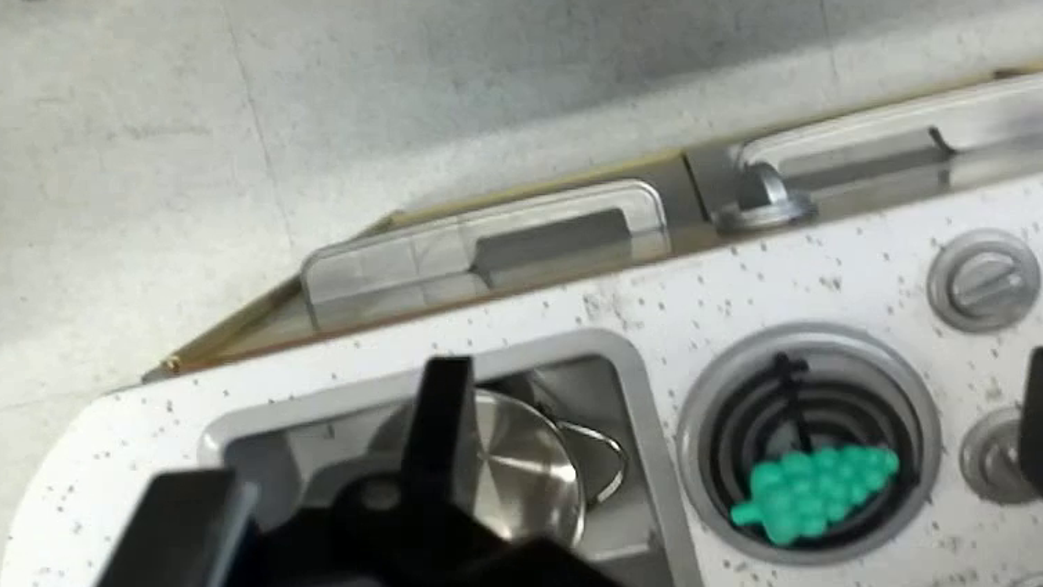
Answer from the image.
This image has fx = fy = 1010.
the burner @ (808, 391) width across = 13 centimetres
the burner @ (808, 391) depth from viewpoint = 52 centimetres
